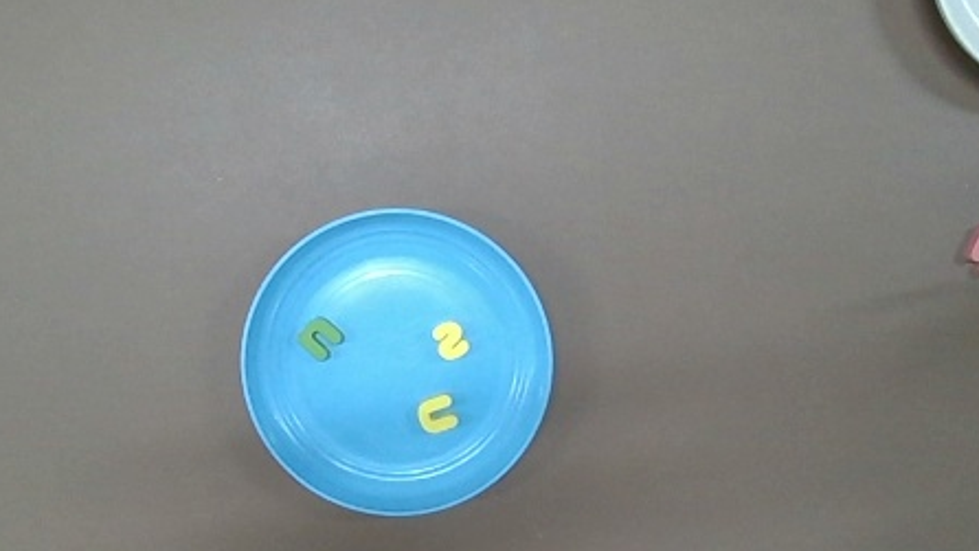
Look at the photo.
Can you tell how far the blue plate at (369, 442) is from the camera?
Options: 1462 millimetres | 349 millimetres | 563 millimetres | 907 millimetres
563 millimetres
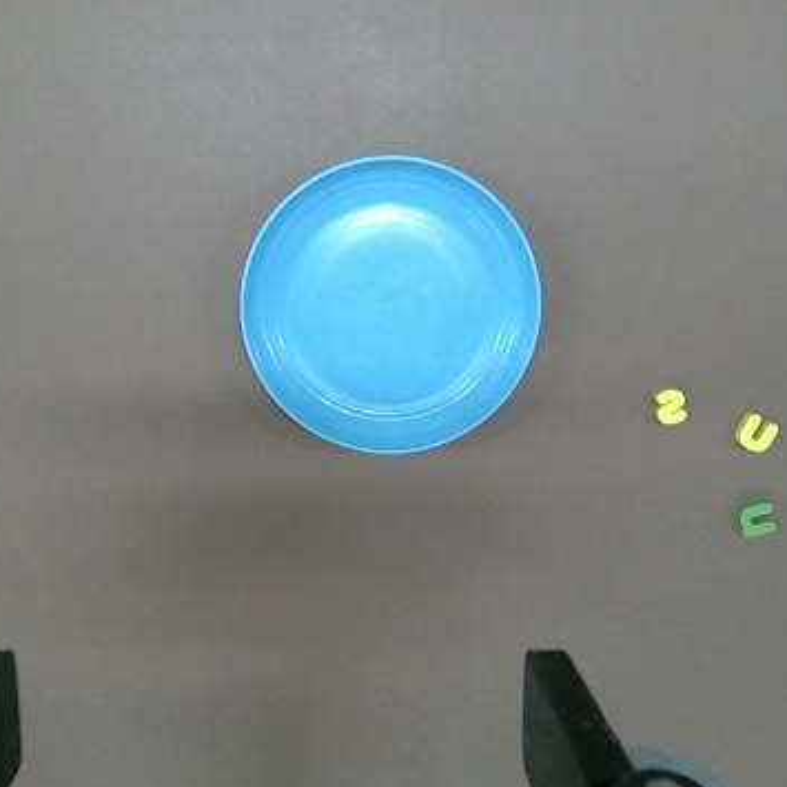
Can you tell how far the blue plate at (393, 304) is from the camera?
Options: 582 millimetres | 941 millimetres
582 millimetres
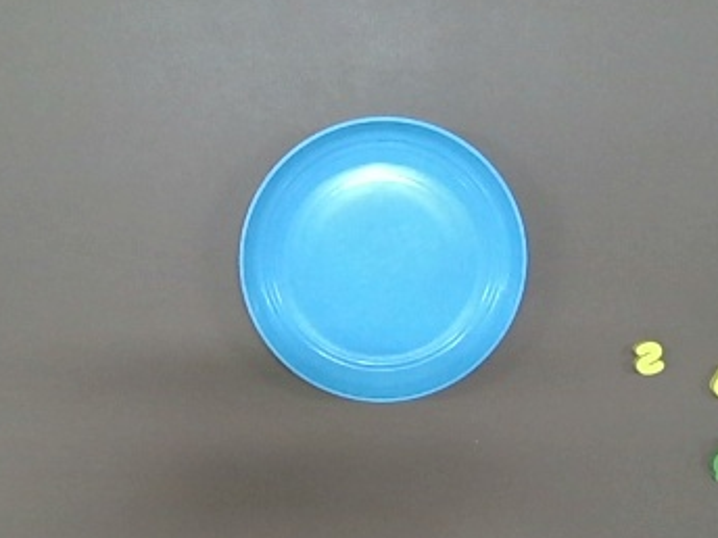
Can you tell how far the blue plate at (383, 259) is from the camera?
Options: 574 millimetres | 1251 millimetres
574 millimetres
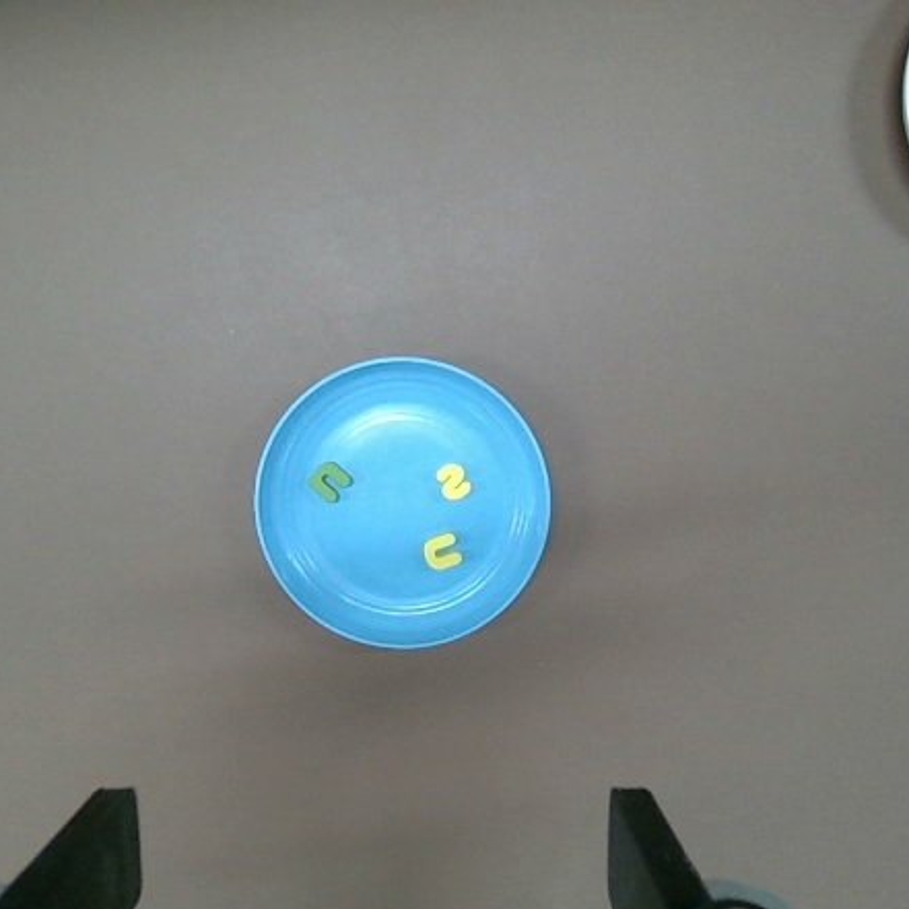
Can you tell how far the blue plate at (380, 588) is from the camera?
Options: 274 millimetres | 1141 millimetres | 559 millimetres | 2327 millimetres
559 millimetres
